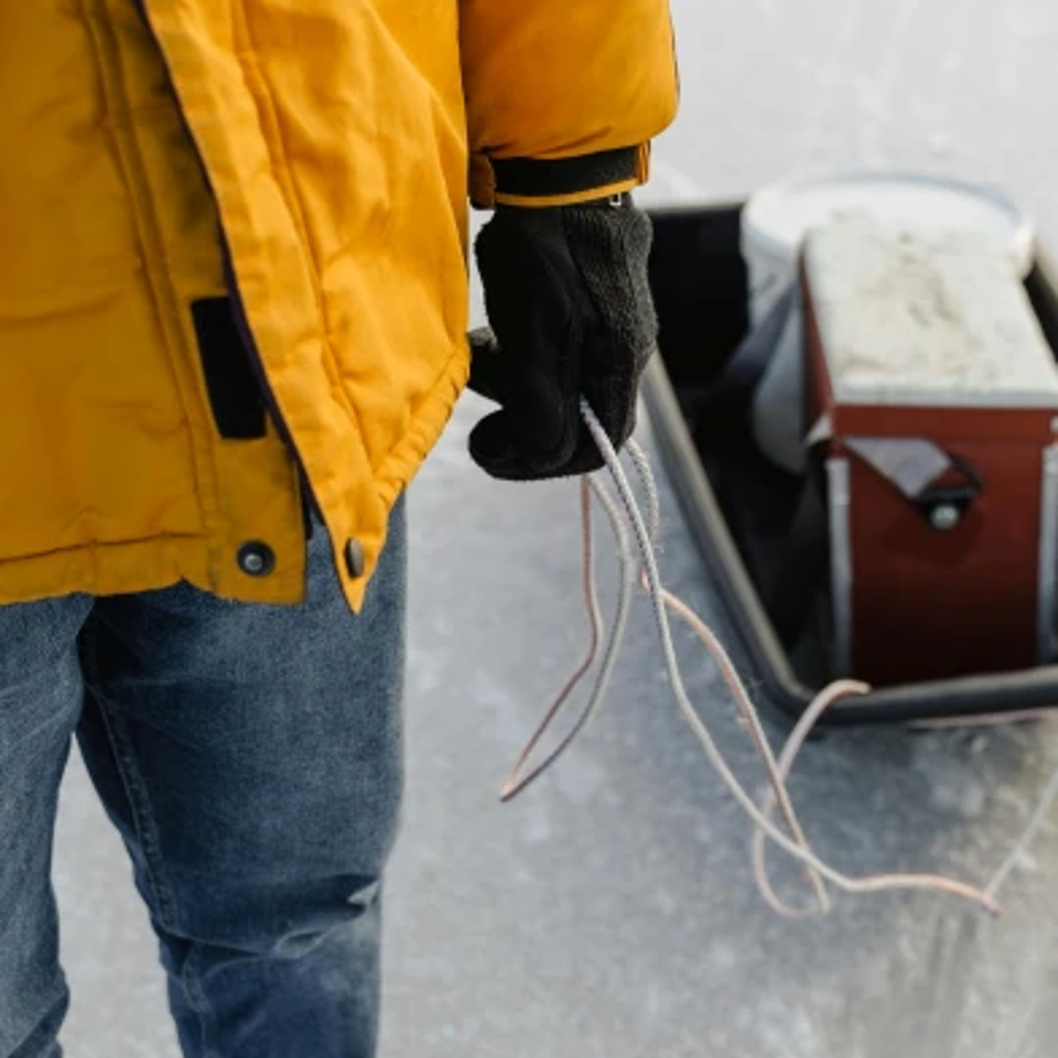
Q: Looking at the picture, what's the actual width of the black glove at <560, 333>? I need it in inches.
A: 3.8 inches
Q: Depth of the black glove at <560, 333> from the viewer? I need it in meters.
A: 1.705 meters
